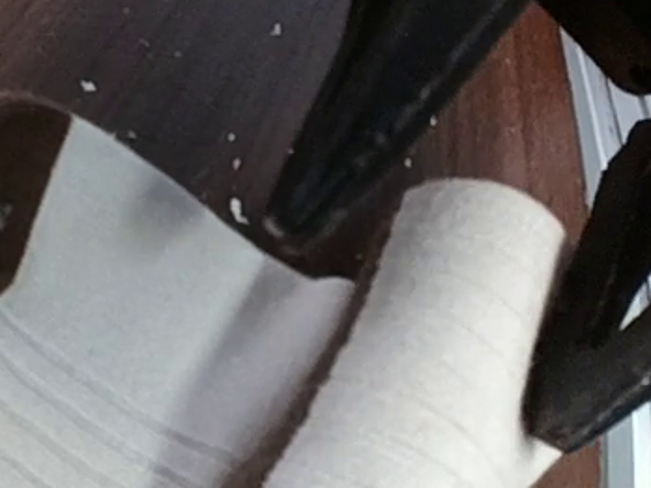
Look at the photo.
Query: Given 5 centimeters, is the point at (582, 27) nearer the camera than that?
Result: nope
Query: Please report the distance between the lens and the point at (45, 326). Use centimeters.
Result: About 9.6 centimeters from the camera.
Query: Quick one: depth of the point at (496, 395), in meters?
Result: Roughly 0.082 meters from the viewpoint.
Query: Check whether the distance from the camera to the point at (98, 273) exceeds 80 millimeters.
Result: yep
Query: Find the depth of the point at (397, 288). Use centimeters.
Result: Close to 8.9 centimeters.
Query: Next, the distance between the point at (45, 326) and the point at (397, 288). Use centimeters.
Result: I'd say 5.7 centimeters.
